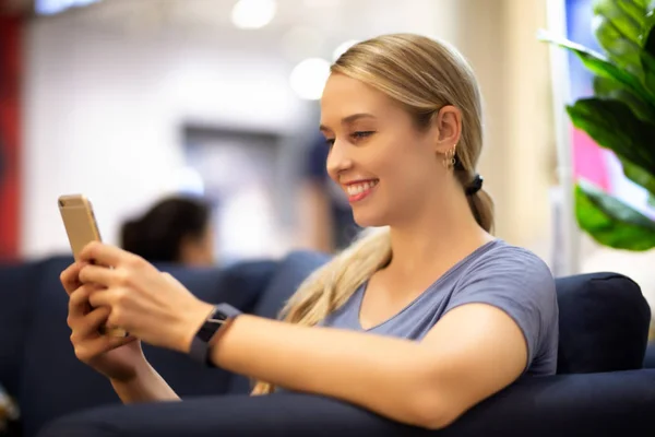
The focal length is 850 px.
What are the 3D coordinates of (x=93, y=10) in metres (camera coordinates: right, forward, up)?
(-1.75, 6.34, 1.55)

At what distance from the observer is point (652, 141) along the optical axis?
4.58 ft

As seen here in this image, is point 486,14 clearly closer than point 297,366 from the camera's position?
No

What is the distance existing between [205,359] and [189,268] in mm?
1319

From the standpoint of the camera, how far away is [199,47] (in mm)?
7262

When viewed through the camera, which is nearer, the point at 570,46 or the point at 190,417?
the point at 190,417

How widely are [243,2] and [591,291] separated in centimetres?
541

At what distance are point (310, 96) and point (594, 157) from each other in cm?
546

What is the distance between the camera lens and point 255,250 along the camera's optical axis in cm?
750

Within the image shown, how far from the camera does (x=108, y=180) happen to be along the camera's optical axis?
6.82 meters

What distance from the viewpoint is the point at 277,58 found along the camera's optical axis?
765 centimetres

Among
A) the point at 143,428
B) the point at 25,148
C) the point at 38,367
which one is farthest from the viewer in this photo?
the point at 25,148

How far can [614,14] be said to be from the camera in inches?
56.2

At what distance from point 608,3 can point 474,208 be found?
41 cm

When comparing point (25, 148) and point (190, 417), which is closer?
point (190, 417)

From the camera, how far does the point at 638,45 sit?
1.41 meters

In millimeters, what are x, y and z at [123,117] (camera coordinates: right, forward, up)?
(-1654, 6910, 821)

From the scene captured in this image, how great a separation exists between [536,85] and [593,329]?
2716 millimetres

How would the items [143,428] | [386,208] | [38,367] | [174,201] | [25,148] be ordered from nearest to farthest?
[143,428] < [386,208] < [38,367] < [174,201] < [25,148]

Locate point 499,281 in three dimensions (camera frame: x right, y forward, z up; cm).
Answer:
(22, 110, -8)

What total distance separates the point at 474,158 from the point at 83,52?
592cm

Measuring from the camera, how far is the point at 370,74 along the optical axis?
4.17ft

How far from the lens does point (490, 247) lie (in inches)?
51.4
